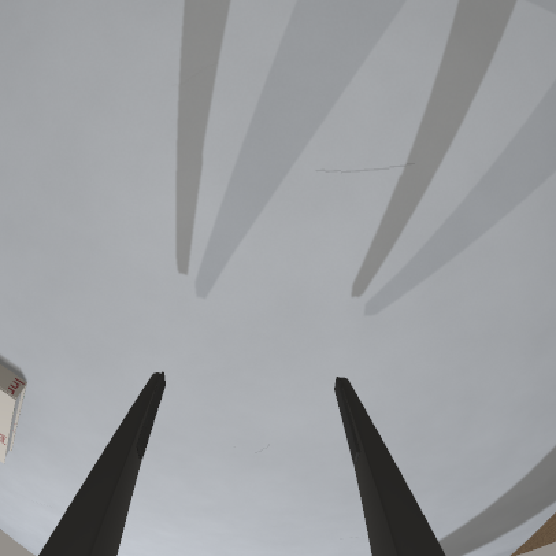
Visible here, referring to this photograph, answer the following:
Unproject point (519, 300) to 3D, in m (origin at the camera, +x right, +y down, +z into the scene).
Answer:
(0.108, 0.012, 0.148)

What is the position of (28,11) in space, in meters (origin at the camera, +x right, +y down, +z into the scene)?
(-0.089, -0.095, 0.092)

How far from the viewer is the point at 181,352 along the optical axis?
0.552ft

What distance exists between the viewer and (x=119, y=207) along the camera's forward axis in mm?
133

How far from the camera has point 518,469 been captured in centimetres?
22.6

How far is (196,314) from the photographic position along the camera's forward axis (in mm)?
156

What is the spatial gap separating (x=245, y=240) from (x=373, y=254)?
0.05 m

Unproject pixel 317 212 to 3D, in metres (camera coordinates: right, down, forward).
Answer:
(0.014, -0.023, 0.132)

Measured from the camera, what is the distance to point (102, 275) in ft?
0.49

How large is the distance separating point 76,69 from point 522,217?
176mm

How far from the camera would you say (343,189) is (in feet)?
0.42

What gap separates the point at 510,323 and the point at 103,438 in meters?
0.24

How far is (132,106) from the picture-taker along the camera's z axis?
113 millimetres

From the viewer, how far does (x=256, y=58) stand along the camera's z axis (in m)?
0.10

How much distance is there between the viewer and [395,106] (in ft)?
0.36
